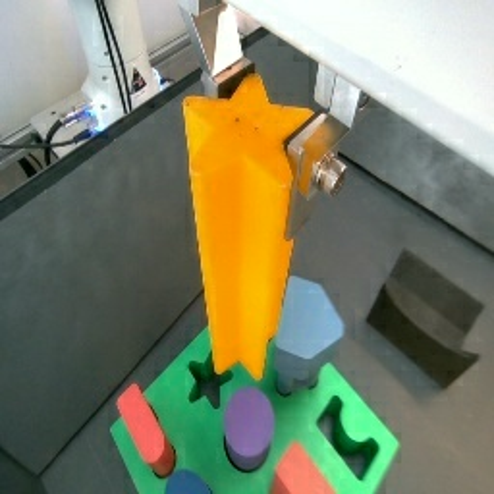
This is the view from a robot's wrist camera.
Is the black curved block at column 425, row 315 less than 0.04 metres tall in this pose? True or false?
False

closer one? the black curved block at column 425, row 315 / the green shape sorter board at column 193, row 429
The green shape sorter board

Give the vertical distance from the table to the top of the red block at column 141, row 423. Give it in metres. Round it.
Approximately 0.10 metres

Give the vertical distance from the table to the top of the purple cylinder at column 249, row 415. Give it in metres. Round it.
Approximately 0.10 metres

